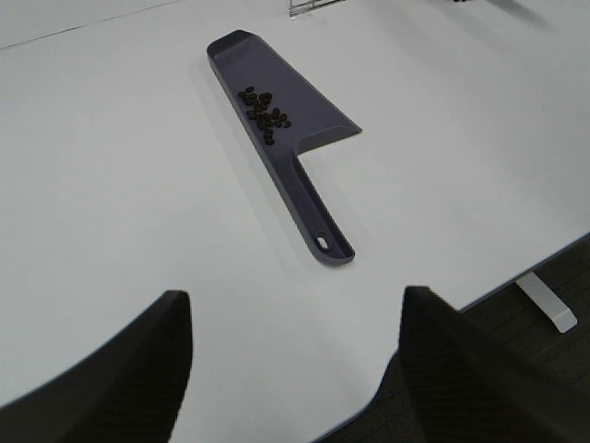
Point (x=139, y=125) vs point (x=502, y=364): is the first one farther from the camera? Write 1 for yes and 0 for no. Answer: 1
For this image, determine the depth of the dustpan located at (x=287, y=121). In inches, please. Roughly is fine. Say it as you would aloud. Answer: seventeen inches
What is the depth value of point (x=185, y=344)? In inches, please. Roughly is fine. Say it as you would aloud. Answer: four inches
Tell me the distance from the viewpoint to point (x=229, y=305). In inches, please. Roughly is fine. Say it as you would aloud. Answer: thirteen inches
